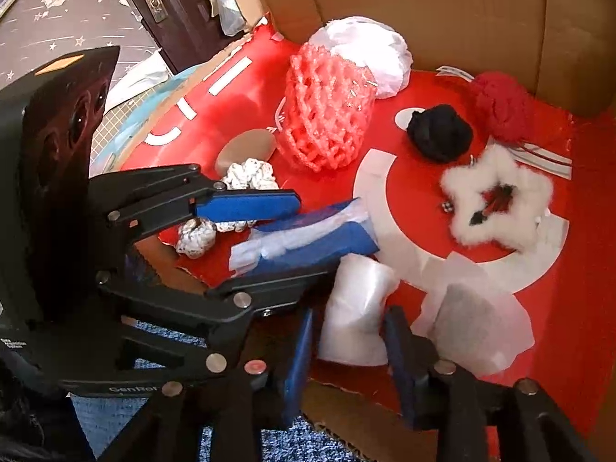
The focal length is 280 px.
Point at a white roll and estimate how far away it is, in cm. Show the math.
Location: (355, 315)
Edges: (350, 366), (369, 258)
Span in the image = √((369 - 350)² + (366 - 258)²) = 110 px
Real span ≈ 4.5 cm
Depth = focal length · real span / span in the image = 280 · 4.5 / 110 = 11.5 cm
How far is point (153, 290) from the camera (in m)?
0.087
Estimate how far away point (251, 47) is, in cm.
24.5
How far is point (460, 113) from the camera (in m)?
0.190
